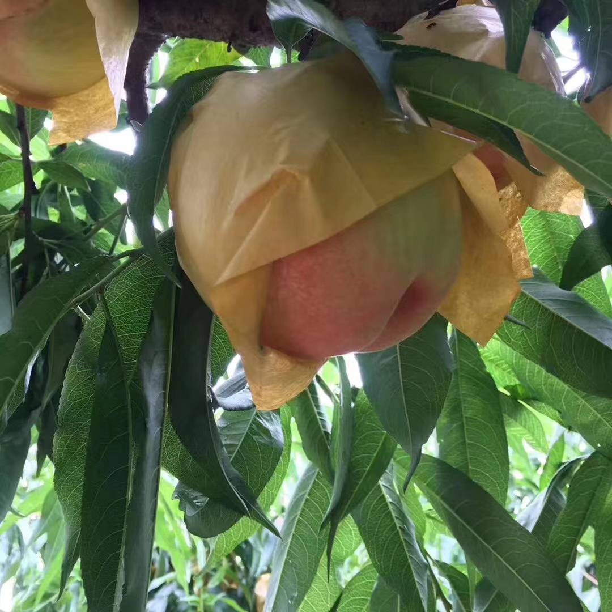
**I'd like the distance from the camera to the narrow leaf seen at <199, 405>. (Unit: cm) A rough figure will do. Spell it out.**
thirty-four centimetres

**Okay, how far behind the yellow paper bag seen at <296, 191> does the dark shaded leaf seen at <83, 383> sit? (Unit: cm) A rough figure will do. Spell it out.**
thirteen centimetres

**Please report the distance between the lens and the spot at pixel <117, 467>. (Unit: cm) A rough figure will do. Spell it out.**
thirty-six centimetres

**the spot at pixel <553, 246> or the spot at pixel <155, 122> nearer to camera**
the spot at pixel <155, 122>

**How far away from the viewer does the brown branch seen at <27, 196> sit? (Unit: cm) A rough figure will do. Spell it out.**
forty-four centimetres

**16 centimetres — is the spot at pixel <444, 233> closer than that to the camera? Answer yes or no.**
no

